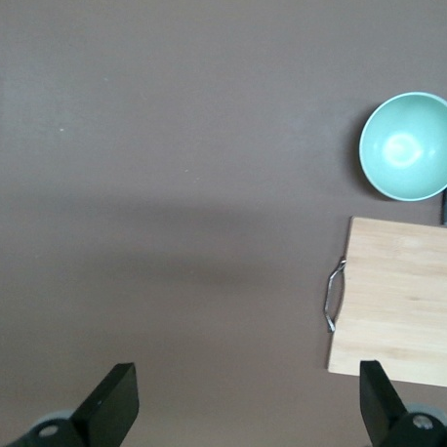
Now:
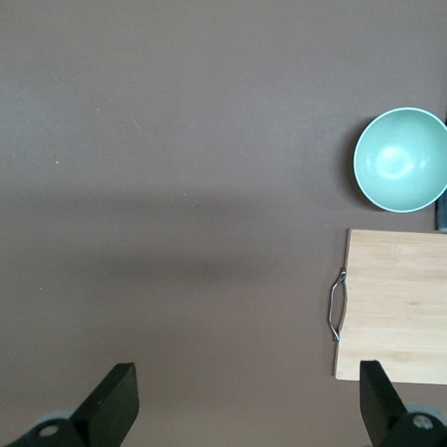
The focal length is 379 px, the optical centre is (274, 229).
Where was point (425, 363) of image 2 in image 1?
[422, 362]
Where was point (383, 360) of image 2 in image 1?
[380, 358]
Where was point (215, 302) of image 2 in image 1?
[210, 282]
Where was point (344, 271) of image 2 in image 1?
[343, 260]
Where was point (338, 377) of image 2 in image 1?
[330, 370]
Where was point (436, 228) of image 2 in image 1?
[442, 222]
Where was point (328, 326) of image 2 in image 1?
[324, 316]
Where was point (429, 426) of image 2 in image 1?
on the gripper
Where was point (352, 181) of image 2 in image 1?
[358, 166]
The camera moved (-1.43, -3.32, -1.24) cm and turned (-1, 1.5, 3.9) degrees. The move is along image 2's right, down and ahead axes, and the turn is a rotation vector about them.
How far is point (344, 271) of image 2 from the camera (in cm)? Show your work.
Same point in image 1: (343, 260)
Lens distortion: small
With the camera's turn undone = (343, 260) rotated by (1, -1.5, -3.9) degrees = (334, 249)
Shift in y = 249 - 271 = -22 px
Pixels from centre = 249 - 229 = 20 px
Depth = (focal length · move down - pixels from centre · move ahead) / shift = (379 · (-3.32) - 20 · (-1.24)) / (-22) = (-1258.28 - (-24.8)) / (-22) = -1233.48 / (-22) = 56.1 cm
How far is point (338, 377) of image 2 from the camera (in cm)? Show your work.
Same point in image 1: (330, 370)
Lens distortion: small
With the camera's turn undone = (330, 370) rotated by (1, -1.5, -3.9) degrees = (329, 358)
Shift in y = 358 - 377 = -19 px
Pixels from centre = 358 - 229 = 129 px
Depth = (focal length · move down - pixels from centre · move ahead) / shift = (379 · (-3.32) - 129 · (-1.24)) / (-19) = (-1258.28 - (-159.96)) / (-19) = -1098.32 / (-19) = 57.8 cm
